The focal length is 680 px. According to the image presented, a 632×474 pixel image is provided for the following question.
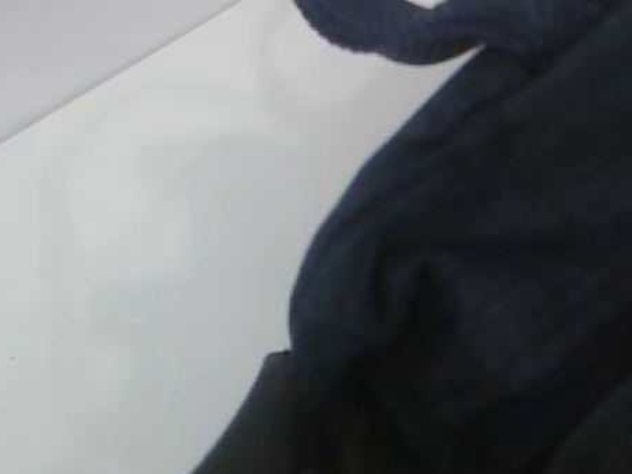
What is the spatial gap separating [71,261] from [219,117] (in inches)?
3.79

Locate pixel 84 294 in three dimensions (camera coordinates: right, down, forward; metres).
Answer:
(-0.104, 0.026, 0.307)

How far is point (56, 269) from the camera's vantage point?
319 mm

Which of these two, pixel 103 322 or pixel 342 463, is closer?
pixel 342 463

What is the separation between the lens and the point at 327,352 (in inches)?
4.40

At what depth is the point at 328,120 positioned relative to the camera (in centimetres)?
29.9

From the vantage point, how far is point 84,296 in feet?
1.00

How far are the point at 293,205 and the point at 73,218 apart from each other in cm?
11.6

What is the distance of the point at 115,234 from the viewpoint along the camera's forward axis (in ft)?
1.03

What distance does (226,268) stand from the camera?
0.935 ft

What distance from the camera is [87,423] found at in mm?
278

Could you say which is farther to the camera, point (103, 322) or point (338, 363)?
point (103, 322)

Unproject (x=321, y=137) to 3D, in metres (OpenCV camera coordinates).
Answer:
(0.002, -0.043, 0.296)

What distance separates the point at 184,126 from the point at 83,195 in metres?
0.06

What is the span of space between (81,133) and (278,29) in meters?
0.11

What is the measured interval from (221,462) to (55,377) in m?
0.23

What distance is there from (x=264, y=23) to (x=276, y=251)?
0.398ft

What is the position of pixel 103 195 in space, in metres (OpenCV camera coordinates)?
(-0.102, -0.020, 0.327)

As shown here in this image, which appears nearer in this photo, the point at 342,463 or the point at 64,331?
the point at 342,463

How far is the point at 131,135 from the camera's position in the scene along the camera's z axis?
13.20 inches

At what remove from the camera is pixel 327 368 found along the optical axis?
0.11 metres
